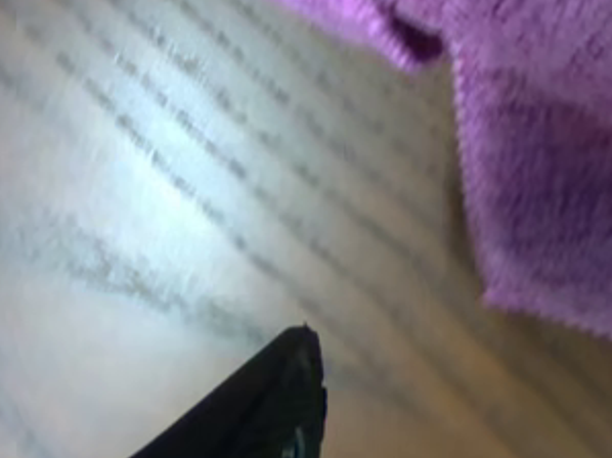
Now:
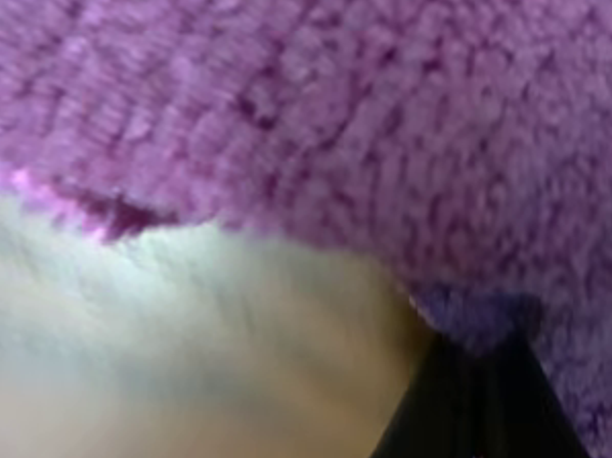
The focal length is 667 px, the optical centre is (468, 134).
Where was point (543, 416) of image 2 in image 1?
on the gripper
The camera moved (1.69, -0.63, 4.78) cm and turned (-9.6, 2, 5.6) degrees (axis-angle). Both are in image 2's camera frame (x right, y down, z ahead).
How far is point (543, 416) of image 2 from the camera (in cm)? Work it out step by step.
In image 1: it moves with the camera, so can't triangulate
Depth ≈ 6.6 cm
